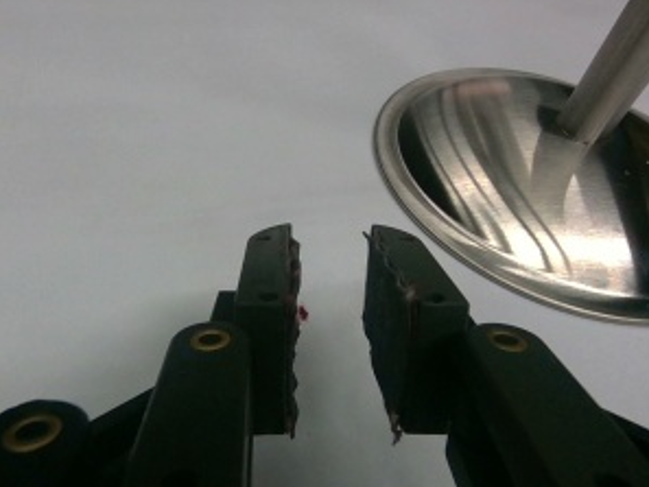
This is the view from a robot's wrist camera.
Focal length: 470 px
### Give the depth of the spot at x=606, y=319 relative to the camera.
5.8in

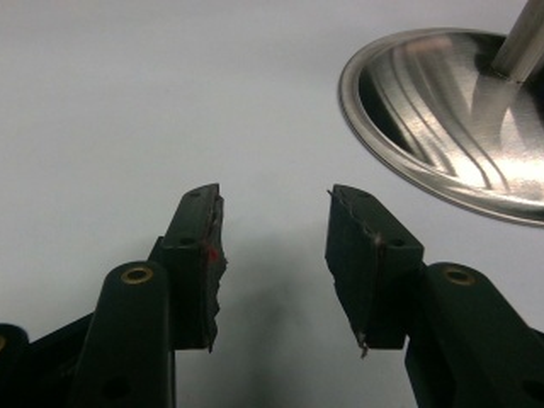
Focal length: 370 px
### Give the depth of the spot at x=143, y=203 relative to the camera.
5.5in

